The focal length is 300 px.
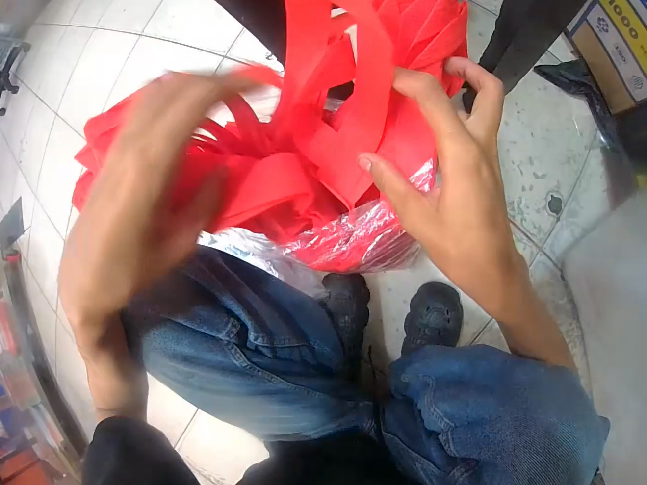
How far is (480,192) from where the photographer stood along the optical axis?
0.491 ft

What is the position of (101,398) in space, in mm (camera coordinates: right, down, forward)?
(-227, 158, 217)

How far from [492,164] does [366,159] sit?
8.9cm

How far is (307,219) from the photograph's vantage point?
0.242m

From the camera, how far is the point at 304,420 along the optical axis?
1.187ft

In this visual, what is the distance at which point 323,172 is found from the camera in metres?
0.235

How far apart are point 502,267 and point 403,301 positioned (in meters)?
0.417

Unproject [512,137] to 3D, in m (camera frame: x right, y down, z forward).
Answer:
(0.374, -0.211, 0.482)

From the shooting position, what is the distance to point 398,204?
19.3 cm

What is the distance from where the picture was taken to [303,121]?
0.703 feet

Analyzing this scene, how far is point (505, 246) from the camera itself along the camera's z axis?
0.520ft

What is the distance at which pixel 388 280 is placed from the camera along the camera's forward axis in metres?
0.571

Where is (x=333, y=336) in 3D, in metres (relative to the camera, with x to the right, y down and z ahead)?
(0.017, 0.148, 0.463)

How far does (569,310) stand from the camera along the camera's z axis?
1.556ft
